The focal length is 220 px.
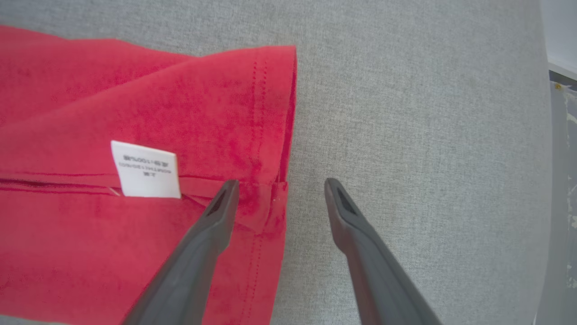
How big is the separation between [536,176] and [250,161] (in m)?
0.24

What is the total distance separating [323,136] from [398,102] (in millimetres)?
60

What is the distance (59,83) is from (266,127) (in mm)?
103

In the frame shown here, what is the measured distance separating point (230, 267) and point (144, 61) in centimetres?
11.6

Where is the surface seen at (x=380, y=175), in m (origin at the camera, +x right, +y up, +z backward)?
(0.062, 0.002, -0.148)

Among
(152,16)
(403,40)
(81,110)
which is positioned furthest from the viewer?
(403,40)

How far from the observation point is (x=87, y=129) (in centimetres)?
10.1

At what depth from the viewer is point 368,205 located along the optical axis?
147mm

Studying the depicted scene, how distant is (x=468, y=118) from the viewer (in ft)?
0.54

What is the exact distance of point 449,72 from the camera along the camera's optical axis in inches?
6.45

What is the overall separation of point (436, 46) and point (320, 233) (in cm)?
16.4

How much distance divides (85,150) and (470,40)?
0.27m

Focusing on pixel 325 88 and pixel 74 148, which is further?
pixel 325 88

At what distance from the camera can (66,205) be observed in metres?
0.11

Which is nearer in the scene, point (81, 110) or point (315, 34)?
point (81, 110)

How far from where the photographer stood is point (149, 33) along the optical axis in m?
0.12

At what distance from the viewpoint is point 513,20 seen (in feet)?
0.63

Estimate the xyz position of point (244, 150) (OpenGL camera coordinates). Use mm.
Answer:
(-23, 15, -115)

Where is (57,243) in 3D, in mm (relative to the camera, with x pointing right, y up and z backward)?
(-118, -33, -108)

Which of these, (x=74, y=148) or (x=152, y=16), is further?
(x=152, y=16)

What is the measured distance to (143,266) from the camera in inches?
4.53

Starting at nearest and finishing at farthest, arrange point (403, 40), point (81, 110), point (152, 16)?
point (81, 110) → point (152, 16) → point (403, 40)

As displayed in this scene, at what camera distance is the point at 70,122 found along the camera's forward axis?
10.0 centimetres
